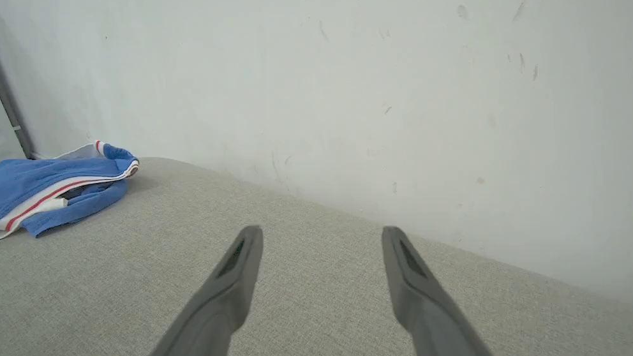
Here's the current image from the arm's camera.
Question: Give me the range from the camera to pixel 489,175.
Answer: Around 447 millimetres.

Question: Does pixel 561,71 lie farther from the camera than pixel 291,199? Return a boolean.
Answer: False

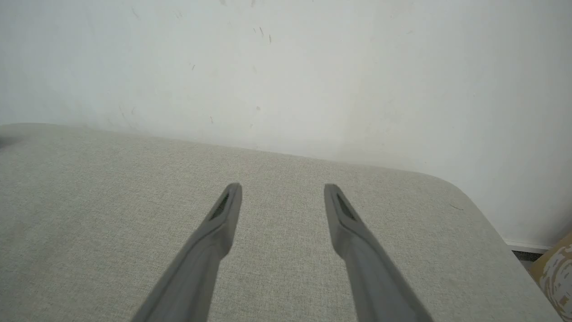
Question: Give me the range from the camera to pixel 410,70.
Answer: Around 462 millimetres.

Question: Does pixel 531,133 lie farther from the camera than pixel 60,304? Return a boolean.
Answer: True

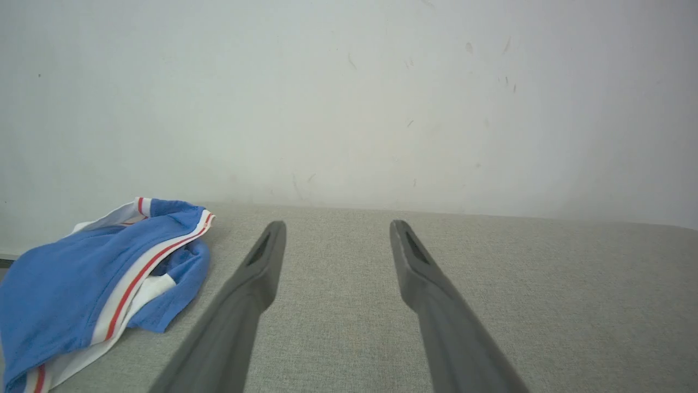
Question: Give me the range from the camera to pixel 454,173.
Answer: Around 580 millimetres.

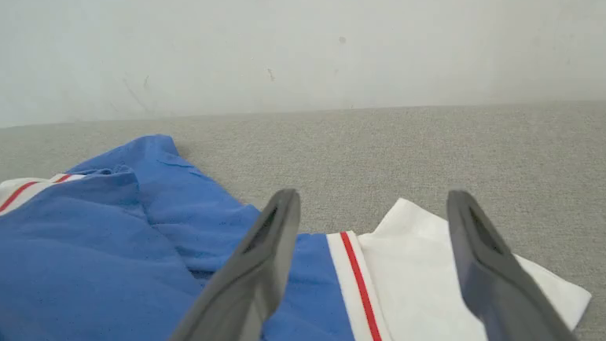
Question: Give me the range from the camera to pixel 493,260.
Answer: Around 81 millimetres.

